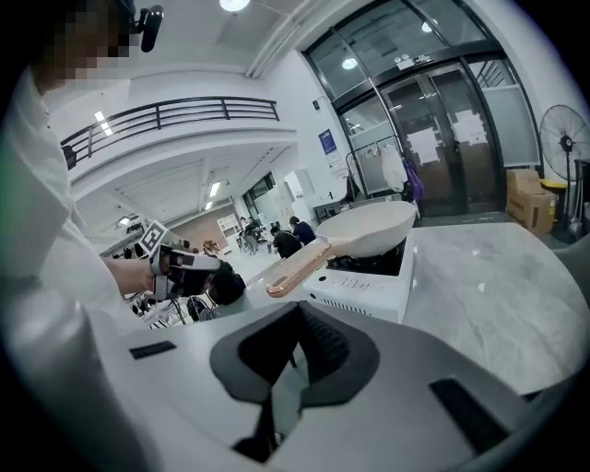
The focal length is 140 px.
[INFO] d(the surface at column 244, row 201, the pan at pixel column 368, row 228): 546cm
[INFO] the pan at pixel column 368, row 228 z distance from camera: 47cm
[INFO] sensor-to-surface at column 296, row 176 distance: 313cm
